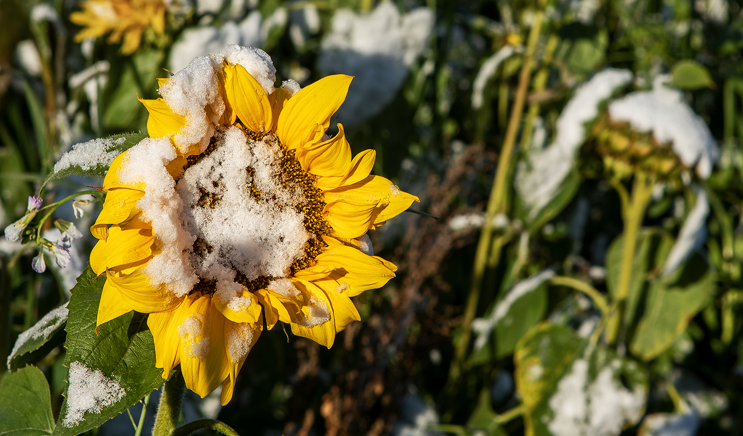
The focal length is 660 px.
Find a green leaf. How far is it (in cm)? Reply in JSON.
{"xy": [672, 307], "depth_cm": 56.8}
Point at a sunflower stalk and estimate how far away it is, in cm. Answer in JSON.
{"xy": [496, 203], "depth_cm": 58.3}
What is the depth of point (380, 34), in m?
0.556
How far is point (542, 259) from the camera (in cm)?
66.2
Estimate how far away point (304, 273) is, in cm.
29.3
